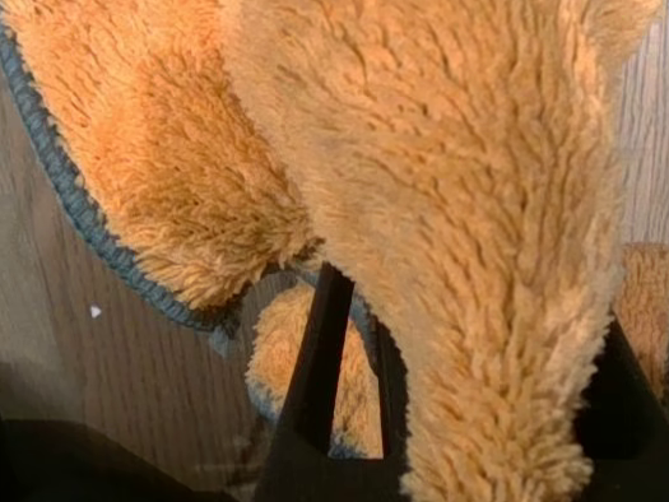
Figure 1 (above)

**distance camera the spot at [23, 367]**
0.554 metres.

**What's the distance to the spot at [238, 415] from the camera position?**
0.559 metres.

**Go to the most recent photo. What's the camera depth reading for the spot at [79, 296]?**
0.528 metres.

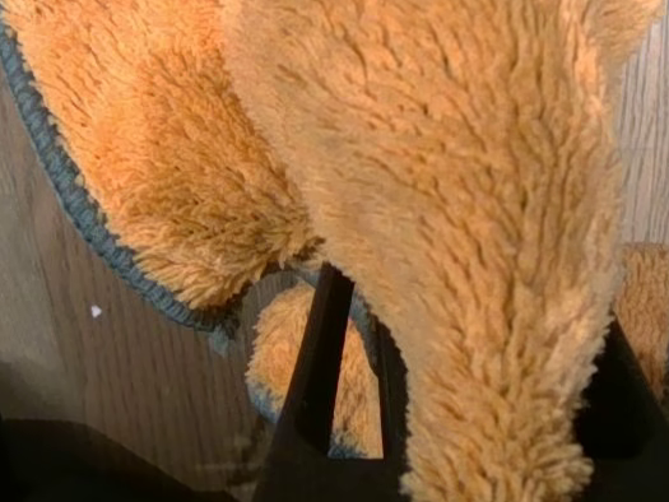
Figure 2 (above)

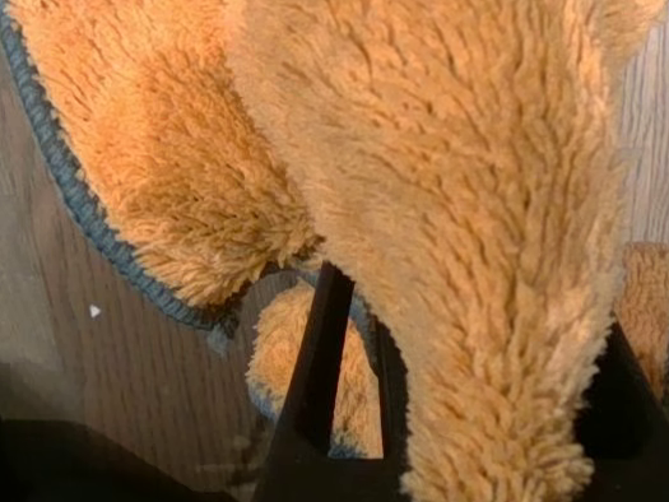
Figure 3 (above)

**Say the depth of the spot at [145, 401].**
0.558 metres.

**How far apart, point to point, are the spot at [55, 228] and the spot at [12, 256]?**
0.036 metres.

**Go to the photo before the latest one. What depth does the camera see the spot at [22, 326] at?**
0.541 metres.

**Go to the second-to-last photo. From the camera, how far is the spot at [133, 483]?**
0.589 metres.

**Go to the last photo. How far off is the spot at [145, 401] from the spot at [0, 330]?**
0.104 metres.

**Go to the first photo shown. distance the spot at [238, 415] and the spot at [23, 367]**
0.145 metres.

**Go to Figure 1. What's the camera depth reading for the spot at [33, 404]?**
0.566 metres.

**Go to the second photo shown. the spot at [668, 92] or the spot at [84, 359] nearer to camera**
The spot at [668, 92].

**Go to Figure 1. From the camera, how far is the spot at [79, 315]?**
0.534 metres.

